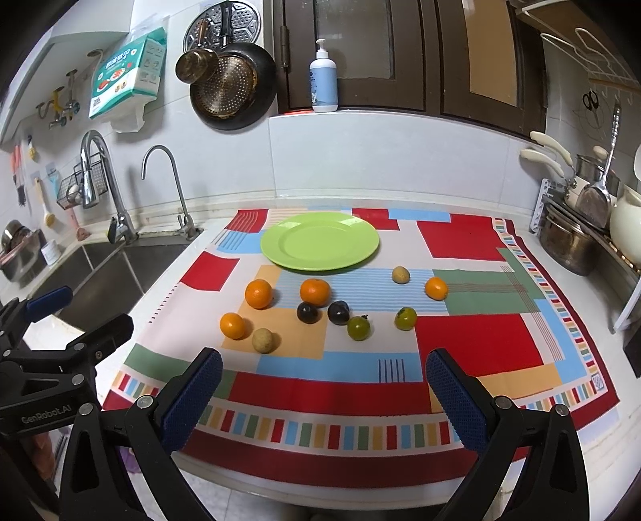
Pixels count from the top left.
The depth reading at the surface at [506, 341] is 257 millimetres.
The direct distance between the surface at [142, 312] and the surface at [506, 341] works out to 553 millimetres.
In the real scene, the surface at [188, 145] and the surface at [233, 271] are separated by 403 millimetres, point to point.
